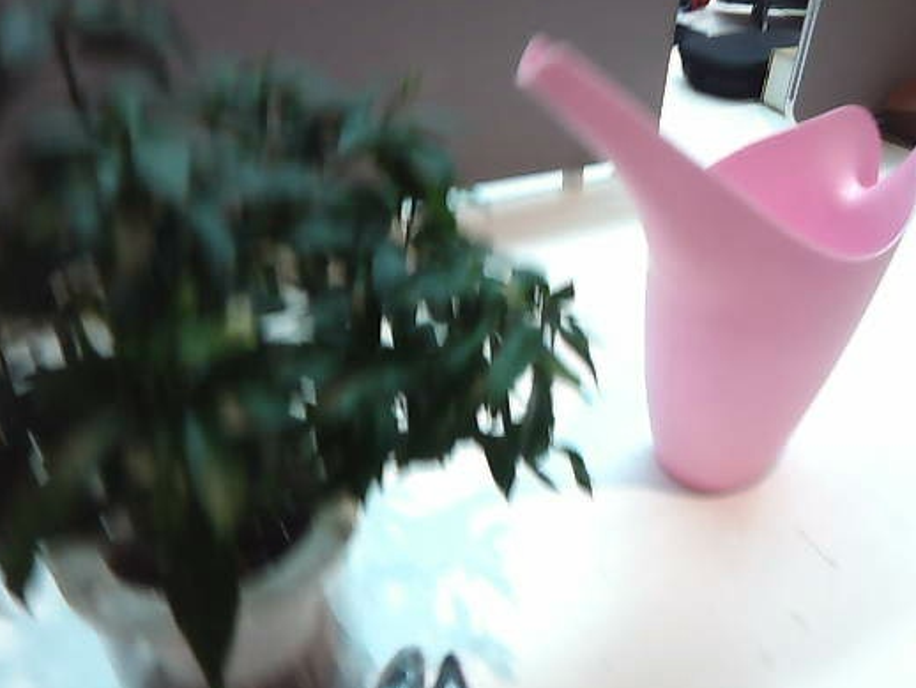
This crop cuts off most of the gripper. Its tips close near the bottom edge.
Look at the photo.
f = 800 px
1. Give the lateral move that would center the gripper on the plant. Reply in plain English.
Centering the tool tip on the plant calls for a sideways translation of 4.7 cm to the left.
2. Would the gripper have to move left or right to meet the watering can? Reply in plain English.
The side of the gripper that the watering can is on is the right.
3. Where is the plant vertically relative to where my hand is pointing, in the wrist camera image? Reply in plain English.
The vertical component of the plant's offset from the gripper axis, in the wrist image, is 1.4 cm up.
